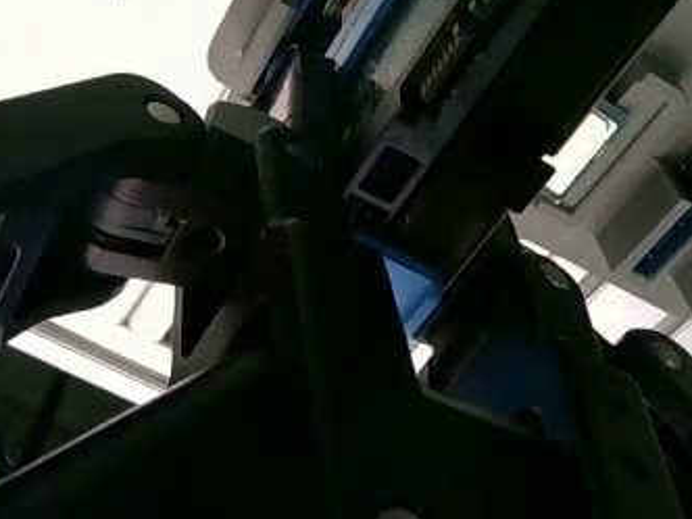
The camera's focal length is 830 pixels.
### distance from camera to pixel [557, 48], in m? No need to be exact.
Estimated at 0.11 m.

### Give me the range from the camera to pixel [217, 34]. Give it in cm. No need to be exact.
26 cm, roughly.

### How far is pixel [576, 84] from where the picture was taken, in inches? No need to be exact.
4 in, roughly.

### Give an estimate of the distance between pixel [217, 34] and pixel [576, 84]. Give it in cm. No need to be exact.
My estimate is 17 cm.

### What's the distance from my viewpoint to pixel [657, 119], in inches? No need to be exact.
10 in.

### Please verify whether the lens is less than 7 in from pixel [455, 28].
yes

